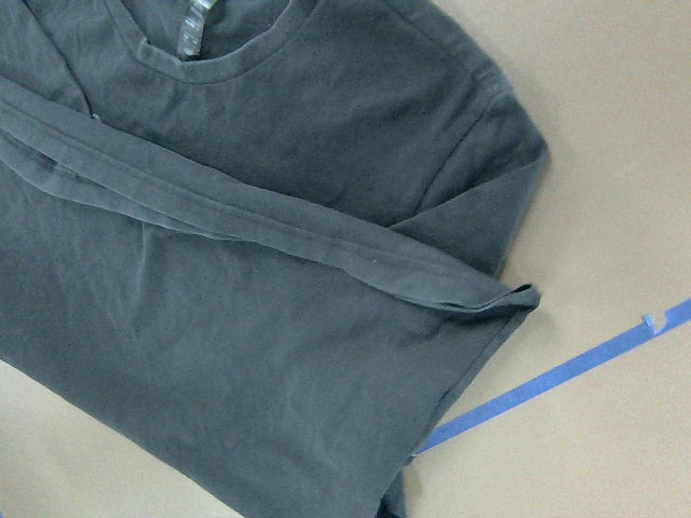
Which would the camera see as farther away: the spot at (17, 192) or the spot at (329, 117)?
the spot at (17, 192)
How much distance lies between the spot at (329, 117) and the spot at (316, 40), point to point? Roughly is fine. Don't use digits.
five centimetres
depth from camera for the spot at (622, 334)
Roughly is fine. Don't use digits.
twenty-eight centimetres
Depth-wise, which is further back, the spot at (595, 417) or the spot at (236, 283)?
the spot at (236, 283)
